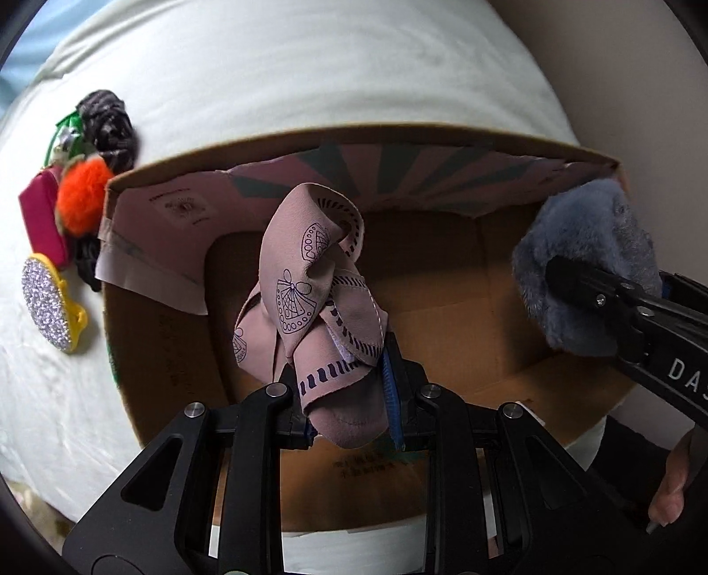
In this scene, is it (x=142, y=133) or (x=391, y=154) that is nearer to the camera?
(x=391, y=154)

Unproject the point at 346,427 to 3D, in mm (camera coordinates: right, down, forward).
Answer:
(-2, 47, 77)

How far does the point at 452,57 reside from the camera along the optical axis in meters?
0.176

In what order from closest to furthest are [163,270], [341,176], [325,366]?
1. [325,366]
2. [341,176]
3. [163,270]

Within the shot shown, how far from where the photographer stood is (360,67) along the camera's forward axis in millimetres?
169

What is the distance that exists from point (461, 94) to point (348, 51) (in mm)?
102

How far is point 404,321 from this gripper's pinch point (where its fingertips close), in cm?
4.3

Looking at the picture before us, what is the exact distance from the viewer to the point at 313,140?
7.8 centimetres

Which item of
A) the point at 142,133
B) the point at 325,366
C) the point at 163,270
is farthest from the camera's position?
the point at 142,133

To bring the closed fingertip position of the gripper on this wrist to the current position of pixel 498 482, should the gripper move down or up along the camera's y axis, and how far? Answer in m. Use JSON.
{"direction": "down", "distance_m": 0.019}

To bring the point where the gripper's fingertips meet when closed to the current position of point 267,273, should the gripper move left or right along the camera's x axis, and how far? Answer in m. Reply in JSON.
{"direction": "left", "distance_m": 0.030}

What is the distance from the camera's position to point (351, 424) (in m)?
0.078

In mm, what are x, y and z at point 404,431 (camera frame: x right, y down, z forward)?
(14, 40, 63)

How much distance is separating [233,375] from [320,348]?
0.111 meters

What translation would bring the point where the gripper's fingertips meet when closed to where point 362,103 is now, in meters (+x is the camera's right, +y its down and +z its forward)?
(0.007, -0.162, 0.035)

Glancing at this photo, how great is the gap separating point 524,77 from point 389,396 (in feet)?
1.059

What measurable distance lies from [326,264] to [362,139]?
4.3cm

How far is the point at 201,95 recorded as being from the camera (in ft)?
0.522

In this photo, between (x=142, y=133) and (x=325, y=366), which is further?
(x=142, y=133)

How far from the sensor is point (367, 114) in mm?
166

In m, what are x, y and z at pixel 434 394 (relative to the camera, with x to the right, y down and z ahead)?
(0.024, 0.034, 0.072)

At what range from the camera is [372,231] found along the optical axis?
16.0 cm

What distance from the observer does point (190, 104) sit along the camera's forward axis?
158 mm

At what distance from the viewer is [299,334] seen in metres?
0.085

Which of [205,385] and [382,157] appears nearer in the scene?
[382,157]

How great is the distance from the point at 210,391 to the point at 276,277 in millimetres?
112

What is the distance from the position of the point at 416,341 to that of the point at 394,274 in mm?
43
